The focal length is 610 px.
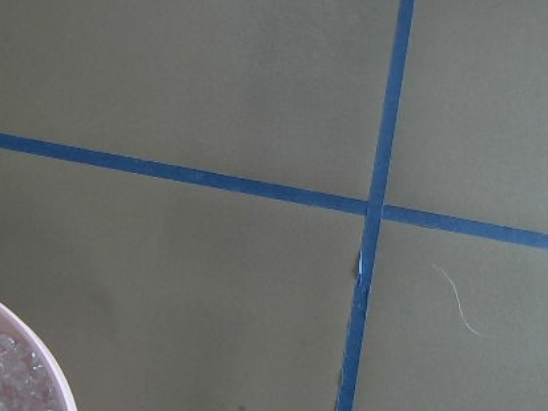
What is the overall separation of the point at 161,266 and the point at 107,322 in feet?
0.159

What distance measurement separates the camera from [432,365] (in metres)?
0.390

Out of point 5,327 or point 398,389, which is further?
point 398,389

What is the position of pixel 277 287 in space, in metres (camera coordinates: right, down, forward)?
(0.002, 0.053, 0.396)

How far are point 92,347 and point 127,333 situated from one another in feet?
0.075

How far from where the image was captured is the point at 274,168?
1.354 feet

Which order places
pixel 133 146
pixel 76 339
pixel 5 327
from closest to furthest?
pixel 5 327 → pixel 76 339 → pixel 133 146

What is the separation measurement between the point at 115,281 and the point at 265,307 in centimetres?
9.8

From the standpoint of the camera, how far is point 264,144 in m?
0.416

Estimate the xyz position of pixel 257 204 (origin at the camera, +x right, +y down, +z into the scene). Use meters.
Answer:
(-0.011, -0.001, 0.407)

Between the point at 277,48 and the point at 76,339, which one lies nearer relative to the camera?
the point at 76,339

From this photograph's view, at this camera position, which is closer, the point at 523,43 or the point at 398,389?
the point at 398,389

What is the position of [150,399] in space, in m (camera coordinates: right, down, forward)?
(-0.076, 0.120, 0.379)

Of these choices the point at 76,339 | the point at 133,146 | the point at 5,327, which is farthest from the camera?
the point at 133,146

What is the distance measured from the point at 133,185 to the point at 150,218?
0.025 metres

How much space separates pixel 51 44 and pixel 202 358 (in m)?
0.238

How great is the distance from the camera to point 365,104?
424 millimetres

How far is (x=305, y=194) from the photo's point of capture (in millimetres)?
409

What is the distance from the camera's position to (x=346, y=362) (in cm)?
38.8

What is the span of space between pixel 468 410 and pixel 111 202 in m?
0.264

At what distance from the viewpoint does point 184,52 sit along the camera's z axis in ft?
1.401

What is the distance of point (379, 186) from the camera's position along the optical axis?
412 mm

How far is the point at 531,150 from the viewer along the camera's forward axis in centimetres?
42.2
